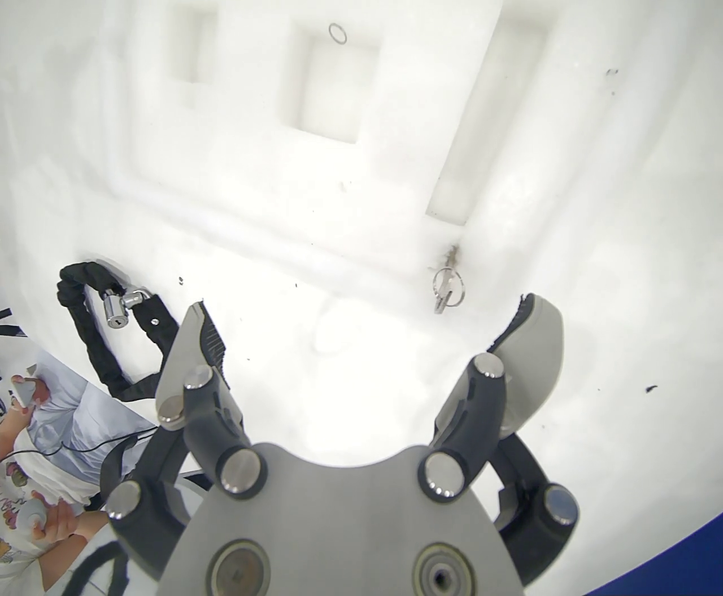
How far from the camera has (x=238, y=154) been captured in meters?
0.167

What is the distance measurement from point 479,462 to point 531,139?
0.435 ft

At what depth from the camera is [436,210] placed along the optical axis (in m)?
0.143

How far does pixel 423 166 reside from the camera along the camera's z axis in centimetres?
13.8

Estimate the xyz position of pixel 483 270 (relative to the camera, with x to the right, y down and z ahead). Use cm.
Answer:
(7.2, -0.8, 14.4)

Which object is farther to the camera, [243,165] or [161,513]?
[243,165]

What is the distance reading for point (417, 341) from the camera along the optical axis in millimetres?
210

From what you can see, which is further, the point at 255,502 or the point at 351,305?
the point at 351,305

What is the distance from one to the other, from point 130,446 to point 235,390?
0.575 meters

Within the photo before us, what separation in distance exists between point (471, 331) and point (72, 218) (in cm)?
44.3

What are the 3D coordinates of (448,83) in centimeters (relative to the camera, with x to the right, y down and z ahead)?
(4.6, -9.5, 12.1)

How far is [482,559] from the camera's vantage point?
0.151 feet

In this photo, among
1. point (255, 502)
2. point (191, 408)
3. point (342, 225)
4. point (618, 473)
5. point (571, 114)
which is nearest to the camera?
point (255, 502)

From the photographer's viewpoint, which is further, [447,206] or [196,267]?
[196,267]

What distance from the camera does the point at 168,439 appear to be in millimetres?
79

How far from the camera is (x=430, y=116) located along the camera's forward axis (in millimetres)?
129

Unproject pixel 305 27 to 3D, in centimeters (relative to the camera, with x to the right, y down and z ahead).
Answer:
(-2.3, -13.3, 13.2)

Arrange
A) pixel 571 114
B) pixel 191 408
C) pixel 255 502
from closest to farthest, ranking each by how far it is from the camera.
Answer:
pixel 255 502 → pixel 191 408 → pixel 571 114

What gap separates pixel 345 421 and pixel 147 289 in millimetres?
260

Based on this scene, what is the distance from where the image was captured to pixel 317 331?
0.240 metres

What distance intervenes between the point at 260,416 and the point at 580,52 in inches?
15.29

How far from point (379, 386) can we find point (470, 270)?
0.141 meters

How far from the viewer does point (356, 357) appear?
236 mm
